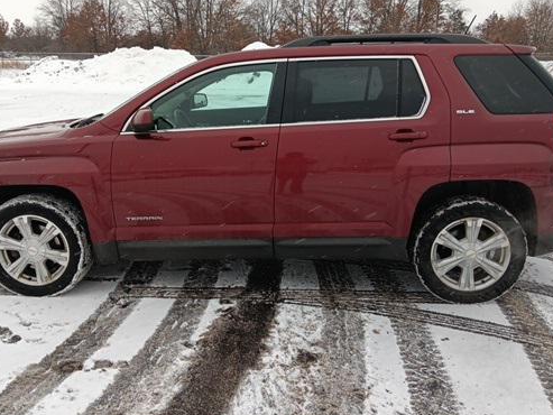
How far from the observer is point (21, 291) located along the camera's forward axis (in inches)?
148

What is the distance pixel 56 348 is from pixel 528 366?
2.80 meters

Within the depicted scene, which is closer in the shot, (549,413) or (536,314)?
(549,413)

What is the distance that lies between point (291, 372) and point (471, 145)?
1.91 metres

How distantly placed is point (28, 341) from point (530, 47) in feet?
12.8

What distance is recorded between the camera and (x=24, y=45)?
63.7 meters

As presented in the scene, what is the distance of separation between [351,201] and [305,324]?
0.89 metres

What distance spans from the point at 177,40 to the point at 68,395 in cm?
5573

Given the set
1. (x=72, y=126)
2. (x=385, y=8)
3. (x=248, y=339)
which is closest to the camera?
(x=248, y=339)

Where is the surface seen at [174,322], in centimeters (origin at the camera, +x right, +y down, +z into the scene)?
(-69, 77, 342)

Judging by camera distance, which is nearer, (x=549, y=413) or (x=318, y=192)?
(x=549, y=413)

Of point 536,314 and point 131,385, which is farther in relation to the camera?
point 536,314

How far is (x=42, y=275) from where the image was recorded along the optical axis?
372cm

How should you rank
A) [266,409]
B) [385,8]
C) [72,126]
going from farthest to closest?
[385,8], [72,126], [266,409]

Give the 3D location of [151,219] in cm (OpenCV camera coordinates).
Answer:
(-88, 8, 358)

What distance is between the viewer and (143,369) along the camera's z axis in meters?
2.89

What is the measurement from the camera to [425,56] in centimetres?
352

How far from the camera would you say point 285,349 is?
3098 mm

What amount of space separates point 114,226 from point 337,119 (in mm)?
1739

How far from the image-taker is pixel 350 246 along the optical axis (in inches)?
142

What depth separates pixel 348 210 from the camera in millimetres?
3533

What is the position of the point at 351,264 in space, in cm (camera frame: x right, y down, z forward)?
(65, 49, 446)
